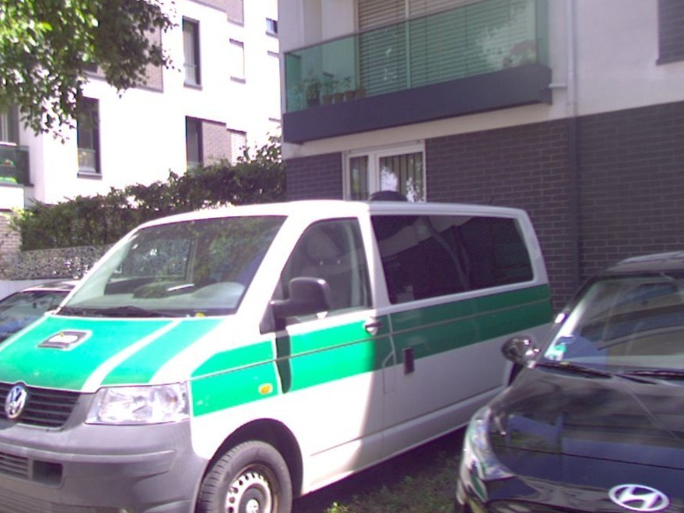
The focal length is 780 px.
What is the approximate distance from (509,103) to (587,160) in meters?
1.16

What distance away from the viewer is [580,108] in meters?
9.83

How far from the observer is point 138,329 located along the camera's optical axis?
3826mm

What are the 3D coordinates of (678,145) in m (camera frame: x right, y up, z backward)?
(3.78, 1.22, -9.52)

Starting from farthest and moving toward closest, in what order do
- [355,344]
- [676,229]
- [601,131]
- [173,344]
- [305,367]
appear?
[601,131], [676,229], [355,344], [305,367], [173,344]

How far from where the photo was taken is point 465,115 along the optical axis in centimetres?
1064

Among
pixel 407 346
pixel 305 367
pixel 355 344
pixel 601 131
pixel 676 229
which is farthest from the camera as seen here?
pixel 601 131

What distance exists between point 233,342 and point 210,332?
138 mm

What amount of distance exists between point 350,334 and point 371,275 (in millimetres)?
486

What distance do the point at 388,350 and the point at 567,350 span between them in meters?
1.25

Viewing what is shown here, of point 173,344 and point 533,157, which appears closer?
point 173,344

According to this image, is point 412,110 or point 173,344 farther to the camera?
point 412,110

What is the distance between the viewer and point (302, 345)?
13.7ft

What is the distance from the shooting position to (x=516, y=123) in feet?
33.8

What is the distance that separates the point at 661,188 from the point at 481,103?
229cm

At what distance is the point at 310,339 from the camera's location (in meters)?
4.24

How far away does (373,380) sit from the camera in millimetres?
4684

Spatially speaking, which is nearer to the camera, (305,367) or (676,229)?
(305,367)

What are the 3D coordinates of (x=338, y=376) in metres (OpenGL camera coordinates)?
(-0.03, -0.65, -4.37)

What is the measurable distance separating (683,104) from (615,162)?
0.97 m

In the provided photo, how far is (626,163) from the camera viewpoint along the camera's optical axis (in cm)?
1003

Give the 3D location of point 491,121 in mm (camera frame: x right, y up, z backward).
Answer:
(1880, 1683, -10438)

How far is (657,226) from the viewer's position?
31.0ft
